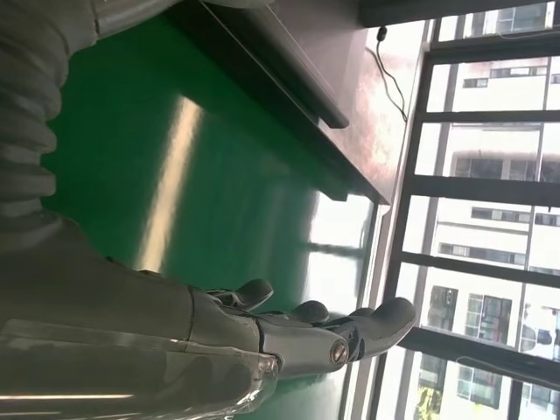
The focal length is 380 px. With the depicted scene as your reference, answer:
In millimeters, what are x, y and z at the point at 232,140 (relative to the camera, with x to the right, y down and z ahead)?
(-55, -82, 452)

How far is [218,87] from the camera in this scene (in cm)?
42.6

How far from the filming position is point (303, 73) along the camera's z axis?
402mm

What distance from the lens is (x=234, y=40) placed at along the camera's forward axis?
1.214ft

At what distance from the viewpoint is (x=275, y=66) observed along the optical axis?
39.9 cm

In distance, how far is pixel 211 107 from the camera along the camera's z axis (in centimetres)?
42.1

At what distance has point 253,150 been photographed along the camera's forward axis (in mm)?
486

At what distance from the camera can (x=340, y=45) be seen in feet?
1.50

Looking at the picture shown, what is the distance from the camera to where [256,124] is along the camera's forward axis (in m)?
0.49

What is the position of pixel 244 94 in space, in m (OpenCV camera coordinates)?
(-0.042, -0.139, 0.460)

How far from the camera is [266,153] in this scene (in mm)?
509

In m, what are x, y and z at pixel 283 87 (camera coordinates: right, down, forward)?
(0.005, -0.140, 0.432)
